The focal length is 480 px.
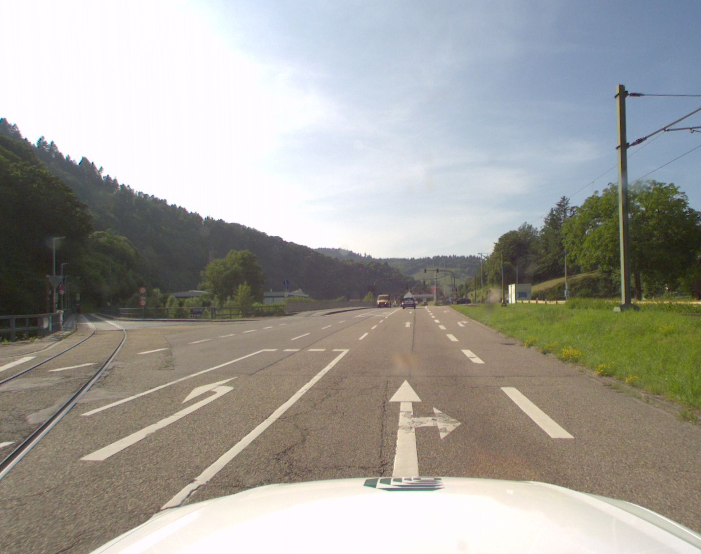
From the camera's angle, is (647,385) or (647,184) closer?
(647,385)

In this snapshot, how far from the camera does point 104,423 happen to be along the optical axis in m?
5.65

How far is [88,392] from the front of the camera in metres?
7.52

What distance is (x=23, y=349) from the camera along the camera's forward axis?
1476 cm

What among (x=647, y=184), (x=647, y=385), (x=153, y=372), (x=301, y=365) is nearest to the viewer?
(x=647, y=385)

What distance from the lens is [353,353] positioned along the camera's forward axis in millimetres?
12340

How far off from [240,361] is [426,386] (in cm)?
513

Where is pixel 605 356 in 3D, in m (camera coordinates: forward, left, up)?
(9.07, -5.18, -1.58)

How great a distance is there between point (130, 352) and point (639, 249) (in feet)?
144

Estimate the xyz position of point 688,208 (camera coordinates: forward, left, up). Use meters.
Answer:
(41.73, -31.74, 6.35)

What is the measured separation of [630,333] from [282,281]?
35.0m

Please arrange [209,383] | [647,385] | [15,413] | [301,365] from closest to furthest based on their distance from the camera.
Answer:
1. [15,413]
2. [647,385]
3. [209,383]
4. [301,365]

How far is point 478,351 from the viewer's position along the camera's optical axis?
40.4ft

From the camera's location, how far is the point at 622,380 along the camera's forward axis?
300 inches

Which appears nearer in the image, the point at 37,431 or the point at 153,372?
the point at 37,431

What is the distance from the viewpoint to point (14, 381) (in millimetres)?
8726

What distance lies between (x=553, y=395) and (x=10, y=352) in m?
14.5

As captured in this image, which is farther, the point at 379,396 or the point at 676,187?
the point at 676,187

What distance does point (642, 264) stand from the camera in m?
43.6

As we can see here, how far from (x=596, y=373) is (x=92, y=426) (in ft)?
27.0

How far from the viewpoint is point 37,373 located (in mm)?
9675

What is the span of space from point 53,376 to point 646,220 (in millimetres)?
46286

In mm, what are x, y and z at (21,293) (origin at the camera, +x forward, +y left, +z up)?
(84819, 53727, -2919)
